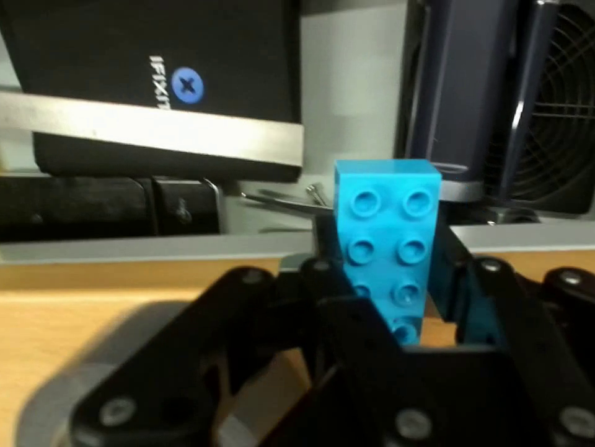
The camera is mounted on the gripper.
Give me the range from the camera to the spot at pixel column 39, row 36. The depth is 28.1 centimeters.
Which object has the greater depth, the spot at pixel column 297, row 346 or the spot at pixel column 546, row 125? The spot at pixel column 546, row 125 is further.
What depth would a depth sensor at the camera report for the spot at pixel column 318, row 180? Estimated at 32.8 centimeters.
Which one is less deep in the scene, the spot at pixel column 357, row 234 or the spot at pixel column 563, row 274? Looks like the spot at pixel column 563, row 274.
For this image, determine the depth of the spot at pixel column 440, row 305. 14.4 centimeters or so.
